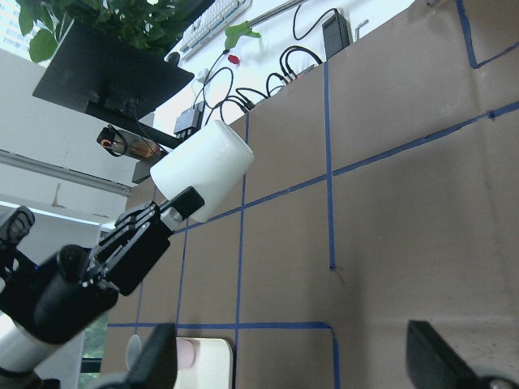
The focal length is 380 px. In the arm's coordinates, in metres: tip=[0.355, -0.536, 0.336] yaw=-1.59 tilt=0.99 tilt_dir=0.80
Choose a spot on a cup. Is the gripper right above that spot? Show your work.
Cup: at (203, 166)
Going straight down, the gripper lands: right of the picture
Gap right in the picture ~ -0.177 m
Gap up in the picture ~ 0.195 m
Picture right, in the arm's axes = (cos(yaw), sin(yaw)) = (cos(-1.59), sin(-1.59)) = (-0.019, -1.000)
Picture up, in the arm's axes = (-sin(yaw), cos(yaw)) = (1.000, -0.019)
Move = gap right * picture right + gap up * picture up = -0.177 * (-0.019, -1.000) + 0.195 * (1.000, -0.019) = (0.198, 0.173) m
Goal = tip + move = (0.355, -0.536) + (0.198, 0.173) = (0.553, -0.363) m
Distance to move = sqrt(0.198**2 + 0.173**2) = 0.263 m
Lined up (within 0.02 m)? 0.263 >= 0.02, so no
